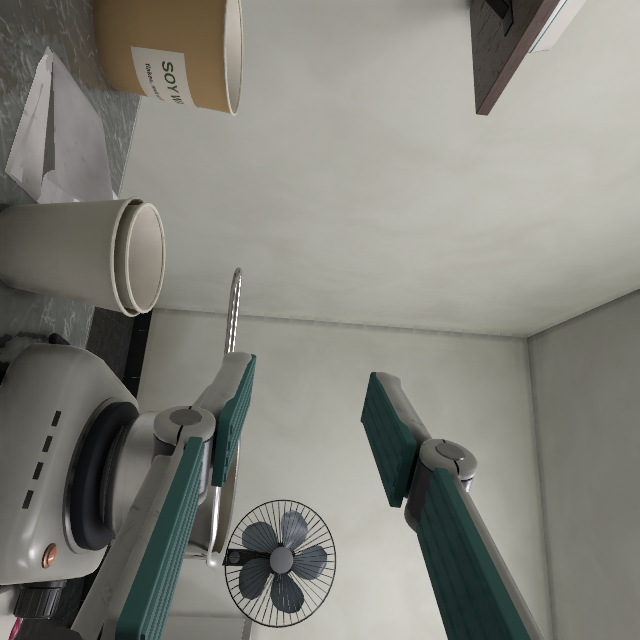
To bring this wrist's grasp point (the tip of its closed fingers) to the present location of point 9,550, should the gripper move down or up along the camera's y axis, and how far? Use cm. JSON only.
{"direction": "down", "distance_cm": 8.1}

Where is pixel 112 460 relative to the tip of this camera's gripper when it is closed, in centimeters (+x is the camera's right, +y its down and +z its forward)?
(-12.6, 5.3, 9.6)

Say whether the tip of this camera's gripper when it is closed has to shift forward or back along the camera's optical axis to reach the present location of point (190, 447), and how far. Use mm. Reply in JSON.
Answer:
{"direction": "back", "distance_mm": 60}

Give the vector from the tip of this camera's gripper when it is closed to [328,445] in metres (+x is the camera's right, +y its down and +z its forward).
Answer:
(0.055, 0.728, 2.402)

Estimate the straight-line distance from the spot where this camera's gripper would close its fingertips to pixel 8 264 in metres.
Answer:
0.21

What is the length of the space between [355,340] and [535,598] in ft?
5.95

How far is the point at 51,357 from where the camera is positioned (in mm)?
259

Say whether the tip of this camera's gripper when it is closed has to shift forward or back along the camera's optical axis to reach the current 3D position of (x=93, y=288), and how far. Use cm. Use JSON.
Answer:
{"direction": "forward", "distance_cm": 8.8}

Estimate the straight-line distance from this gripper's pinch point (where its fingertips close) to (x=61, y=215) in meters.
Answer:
0.20

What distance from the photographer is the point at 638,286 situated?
1.96 m

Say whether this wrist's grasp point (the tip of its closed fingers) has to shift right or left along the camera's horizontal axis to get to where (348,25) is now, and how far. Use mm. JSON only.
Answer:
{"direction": "right", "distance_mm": 60}

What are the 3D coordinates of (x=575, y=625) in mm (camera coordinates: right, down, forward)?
(1342, 1605, 2220)

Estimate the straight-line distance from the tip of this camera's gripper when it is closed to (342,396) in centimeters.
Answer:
253.8

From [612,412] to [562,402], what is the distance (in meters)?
0.38

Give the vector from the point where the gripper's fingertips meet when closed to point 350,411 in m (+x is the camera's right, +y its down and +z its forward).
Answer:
(0.194, 0.537, 2.472)

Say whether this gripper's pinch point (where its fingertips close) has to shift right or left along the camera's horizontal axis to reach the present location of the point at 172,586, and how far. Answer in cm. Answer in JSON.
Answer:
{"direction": "left", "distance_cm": 2.8}

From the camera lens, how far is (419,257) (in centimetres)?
180.3

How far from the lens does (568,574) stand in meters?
2.30

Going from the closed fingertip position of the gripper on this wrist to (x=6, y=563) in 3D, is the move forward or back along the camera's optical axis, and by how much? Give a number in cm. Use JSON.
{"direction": "forward", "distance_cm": 4.3}

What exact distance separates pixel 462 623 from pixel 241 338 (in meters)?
2.67
